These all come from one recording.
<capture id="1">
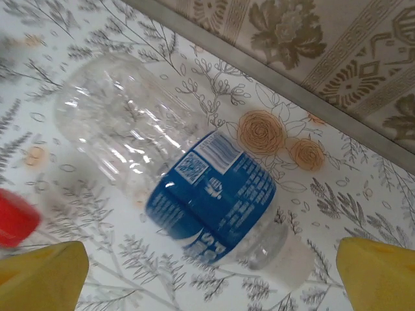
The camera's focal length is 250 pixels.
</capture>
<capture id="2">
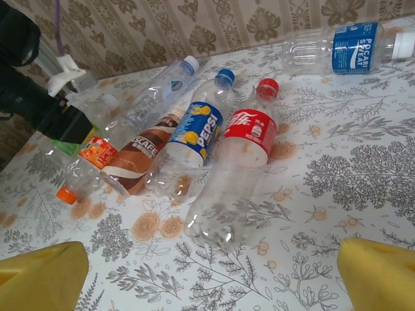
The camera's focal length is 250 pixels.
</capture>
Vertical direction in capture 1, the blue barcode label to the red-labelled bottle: down.
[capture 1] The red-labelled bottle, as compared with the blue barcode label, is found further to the left in the image.
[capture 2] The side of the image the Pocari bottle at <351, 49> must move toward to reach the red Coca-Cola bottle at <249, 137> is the left.
